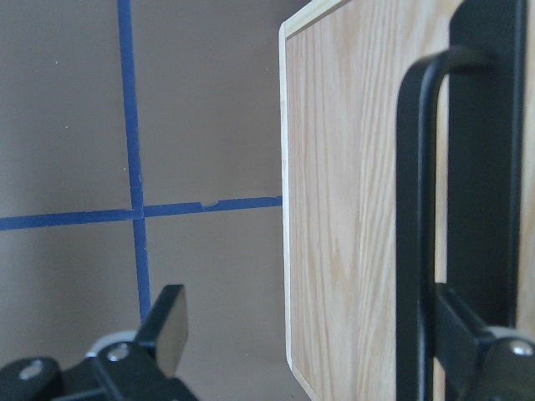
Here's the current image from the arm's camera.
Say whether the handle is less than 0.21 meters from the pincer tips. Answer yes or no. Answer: Yes.
